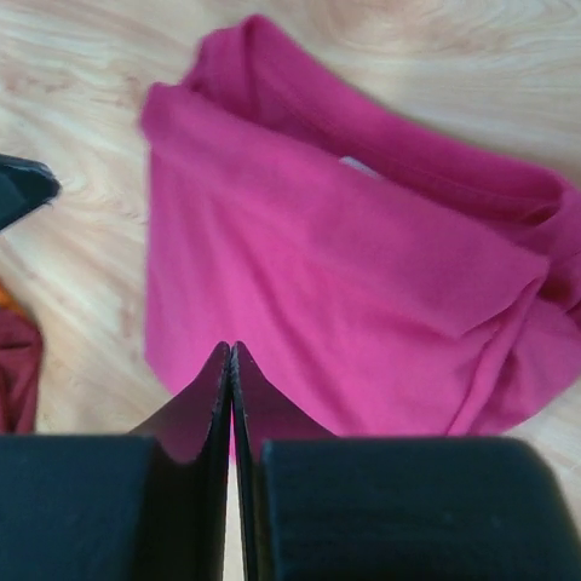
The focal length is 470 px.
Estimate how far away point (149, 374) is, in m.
0.393
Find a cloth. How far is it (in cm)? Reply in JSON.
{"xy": [430, 291], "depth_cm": 18.1}
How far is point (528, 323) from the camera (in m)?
0.174
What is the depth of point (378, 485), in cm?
3.0
